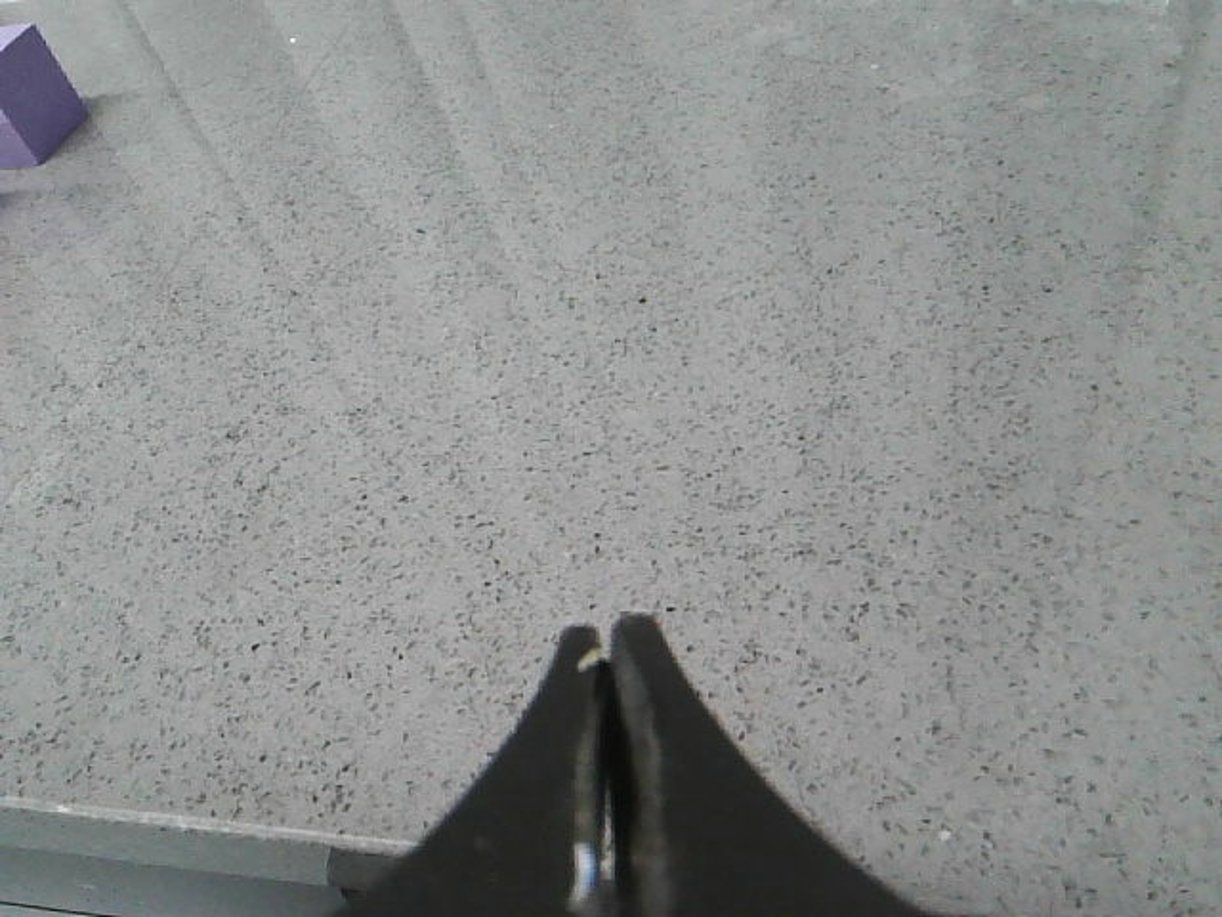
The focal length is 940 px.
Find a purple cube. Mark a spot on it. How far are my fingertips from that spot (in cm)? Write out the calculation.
Where the fingertips would meet: at (629, 694), depth ≈ 11.7 cm
Purple cube: at (41, 104), depth ≈ 56.2 cm
Forward = object depth − fingertip depth = 56.2 − 11.7 = 44.5 cm
Right of the fingertips ≈ -33.7 cm
Down from the fingertips ≈ -22.9 cm
Total distance = √(forward² + right² + down²) = √(44.5² + (-33.7)² + (-22.9)²) = 60.3 cm
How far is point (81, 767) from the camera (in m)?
0.28
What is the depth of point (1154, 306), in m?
0.33
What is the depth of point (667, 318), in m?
0.37
